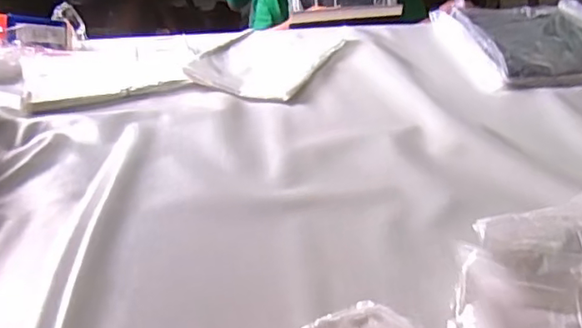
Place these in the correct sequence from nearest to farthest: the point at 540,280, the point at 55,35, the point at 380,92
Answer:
the point at 540,280 < the point at 380,92 < the point at 55,35

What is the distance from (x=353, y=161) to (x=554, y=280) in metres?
0.333

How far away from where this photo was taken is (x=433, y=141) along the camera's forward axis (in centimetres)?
82.5

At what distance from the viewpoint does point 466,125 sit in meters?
0.873

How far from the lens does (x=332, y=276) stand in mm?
600

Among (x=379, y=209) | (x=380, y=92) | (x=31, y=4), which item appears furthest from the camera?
(x=31, y=4)

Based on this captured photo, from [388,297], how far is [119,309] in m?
0.269

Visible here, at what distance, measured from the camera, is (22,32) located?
3.634 feet

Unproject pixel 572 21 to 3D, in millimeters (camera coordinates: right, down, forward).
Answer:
(543, -274, 1147)

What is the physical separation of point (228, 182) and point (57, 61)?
531 millimetres

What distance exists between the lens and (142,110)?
3.137ft

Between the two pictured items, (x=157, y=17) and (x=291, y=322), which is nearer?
(x=291, y=322)

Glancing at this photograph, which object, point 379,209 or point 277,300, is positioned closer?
point 277,300

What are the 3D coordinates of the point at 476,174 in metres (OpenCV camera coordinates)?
(0.236, 0.014, 0.743)

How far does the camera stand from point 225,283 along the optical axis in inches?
23.59

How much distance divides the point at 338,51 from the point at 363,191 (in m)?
0.466

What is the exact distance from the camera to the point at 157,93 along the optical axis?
3.318 feet

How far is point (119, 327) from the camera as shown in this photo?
0.549 m

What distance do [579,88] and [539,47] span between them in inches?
5.06

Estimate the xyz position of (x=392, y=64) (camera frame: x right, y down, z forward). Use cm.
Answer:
(18.9, -18.5, 109.9)

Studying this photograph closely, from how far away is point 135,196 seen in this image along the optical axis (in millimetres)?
743

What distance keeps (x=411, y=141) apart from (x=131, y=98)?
480mm

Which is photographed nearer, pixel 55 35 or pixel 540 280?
pixel 540 280
